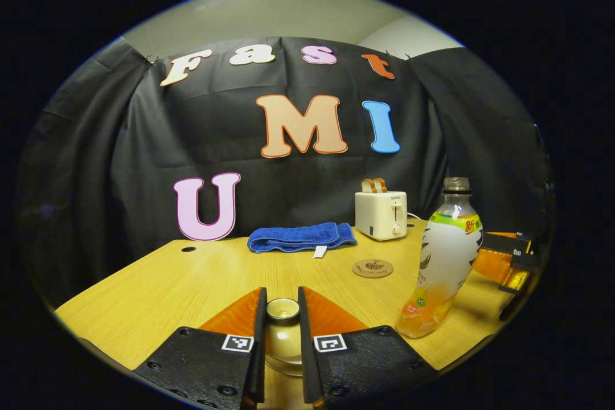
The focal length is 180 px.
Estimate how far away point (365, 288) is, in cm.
25.5
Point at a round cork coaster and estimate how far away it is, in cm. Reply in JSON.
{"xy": [370, 268], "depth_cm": 32.0}
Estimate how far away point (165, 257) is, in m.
0.45
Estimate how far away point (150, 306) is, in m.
0.20
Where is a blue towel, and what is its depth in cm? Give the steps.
Position in the image: (292, 240)
Edge pixels: (247, 242), (352, 233)
Apparent size = sqrt((352 - 247)**2 + (242 - 233)**2) = 105 px
True size ~ 32.8 cm
Distance = focal length * true size / apparent size = 180 * 32.8 / 105 = 56.2 cm
